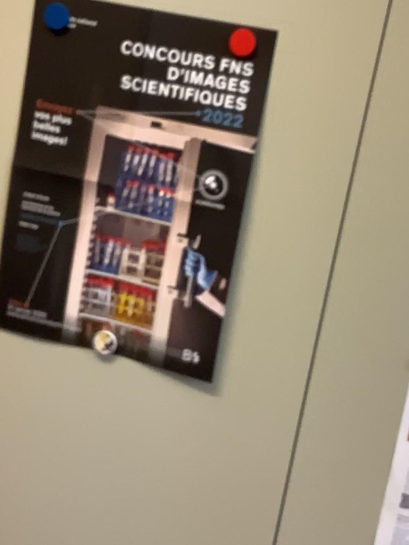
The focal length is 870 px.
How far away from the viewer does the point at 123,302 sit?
1.06 meters

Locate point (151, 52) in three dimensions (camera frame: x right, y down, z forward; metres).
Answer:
(-0.06, -0.25, 1.00)

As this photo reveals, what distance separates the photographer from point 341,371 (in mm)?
1014

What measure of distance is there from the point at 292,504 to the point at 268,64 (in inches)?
20.5

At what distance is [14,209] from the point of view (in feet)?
3.54

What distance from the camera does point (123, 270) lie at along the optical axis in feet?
3.46

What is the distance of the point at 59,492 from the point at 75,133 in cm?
46

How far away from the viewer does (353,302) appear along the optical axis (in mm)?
996

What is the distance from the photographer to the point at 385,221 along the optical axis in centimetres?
97

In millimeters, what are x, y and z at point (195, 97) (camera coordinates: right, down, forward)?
(-10, -202, 990)

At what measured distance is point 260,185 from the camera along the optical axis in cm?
100

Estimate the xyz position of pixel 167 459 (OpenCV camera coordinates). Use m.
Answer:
(-0.04, 0.23, 1.09)

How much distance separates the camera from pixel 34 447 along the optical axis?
114cm

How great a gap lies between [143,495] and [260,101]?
51 cm

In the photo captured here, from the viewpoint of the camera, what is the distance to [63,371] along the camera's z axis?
1107 millimetres
